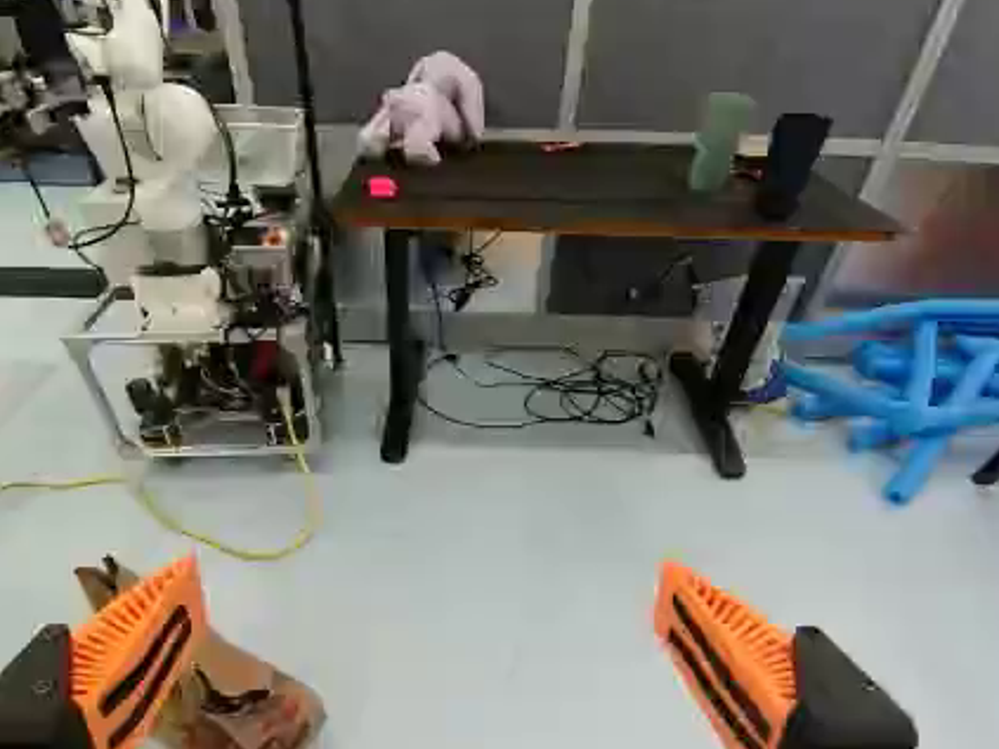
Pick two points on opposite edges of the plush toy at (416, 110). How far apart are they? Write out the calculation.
Actual span: about 17.1 cm
Endpoints: (394, 88), (449, 143)
Apparent span = sqrt((449 - 394)^2 + (143 - 88)^2) = 78 px
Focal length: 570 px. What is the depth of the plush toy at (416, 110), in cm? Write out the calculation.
Depth = focal length * actual span / apparent span = 570 * 17.1 / 78 = 125.0 cm
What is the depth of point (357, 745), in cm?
96.1
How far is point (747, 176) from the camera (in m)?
1.284
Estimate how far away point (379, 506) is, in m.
1.379
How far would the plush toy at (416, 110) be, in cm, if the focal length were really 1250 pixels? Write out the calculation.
Depth = focal length * actual span / apparent span = 1250 * 17.1 / 78 = 274.0 cm
